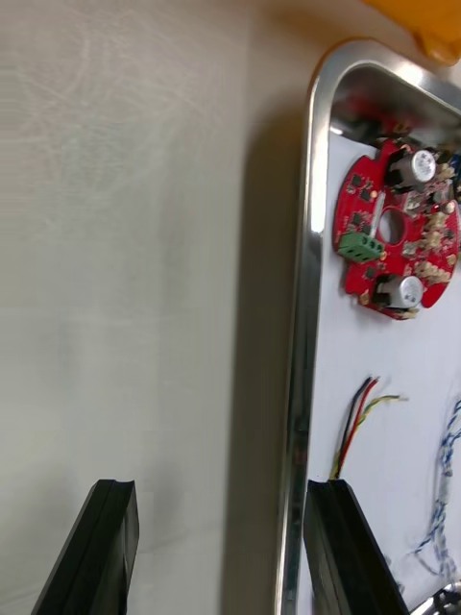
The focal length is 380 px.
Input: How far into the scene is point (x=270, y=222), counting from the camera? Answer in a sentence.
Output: I'd say 17.1 cm.
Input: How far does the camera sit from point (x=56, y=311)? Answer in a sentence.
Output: It's about 12.7 cm away.
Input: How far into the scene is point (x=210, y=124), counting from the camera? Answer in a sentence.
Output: It's roughly 15.1 cm from the lens.
